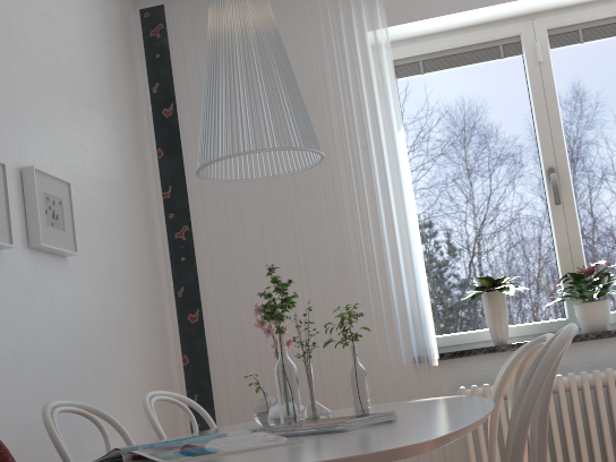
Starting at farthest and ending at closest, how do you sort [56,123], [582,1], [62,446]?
1. [582,1]
2. [56,123]
3. [62,446]

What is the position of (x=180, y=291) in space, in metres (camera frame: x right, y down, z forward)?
(-0.60, 0.29, 4.71)

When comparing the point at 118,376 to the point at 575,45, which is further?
the point at 575,45

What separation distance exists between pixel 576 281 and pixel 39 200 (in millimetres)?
2363

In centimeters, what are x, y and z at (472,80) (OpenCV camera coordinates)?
(78, -71, 486)

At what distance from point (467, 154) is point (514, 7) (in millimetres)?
694

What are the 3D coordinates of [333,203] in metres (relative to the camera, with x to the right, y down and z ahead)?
(0.11, -0.12, 4.55)

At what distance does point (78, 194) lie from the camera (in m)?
3.81

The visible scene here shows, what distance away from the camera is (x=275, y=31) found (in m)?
2.29

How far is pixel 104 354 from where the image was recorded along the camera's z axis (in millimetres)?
3788

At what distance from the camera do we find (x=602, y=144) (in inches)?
186

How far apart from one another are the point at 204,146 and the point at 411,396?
2448 mm

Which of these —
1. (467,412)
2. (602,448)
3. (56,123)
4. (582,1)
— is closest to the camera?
(467,412)

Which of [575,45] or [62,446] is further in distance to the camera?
[575,45]

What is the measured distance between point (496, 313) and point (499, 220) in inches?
20.4

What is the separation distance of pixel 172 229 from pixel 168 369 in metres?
0.69

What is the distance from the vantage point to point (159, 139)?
484 cm

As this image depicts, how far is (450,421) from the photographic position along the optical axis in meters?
1.81

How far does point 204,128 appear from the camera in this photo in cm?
223

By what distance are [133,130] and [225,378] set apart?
121 centimetres

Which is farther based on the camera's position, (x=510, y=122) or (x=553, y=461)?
(x=510, y=122)

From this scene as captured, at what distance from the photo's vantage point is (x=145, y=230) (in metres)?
4.54

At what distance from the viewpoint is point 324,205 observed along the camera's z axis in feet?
15.0
